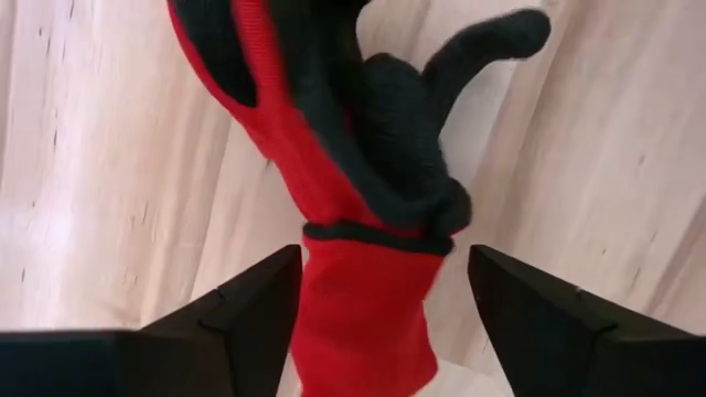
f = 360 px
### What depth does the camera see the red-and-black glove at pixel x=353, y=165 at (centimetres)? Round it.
10

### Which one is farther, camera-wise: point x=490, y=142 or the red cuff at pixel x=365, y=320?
point x=490, y=142

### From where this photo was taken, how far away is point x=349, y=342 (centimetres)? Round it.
11

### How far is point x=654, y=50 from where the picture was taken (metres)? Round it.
0.14

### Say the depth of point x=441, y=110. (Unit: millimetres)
126

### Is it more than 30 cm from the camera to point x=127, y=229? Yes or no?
No.

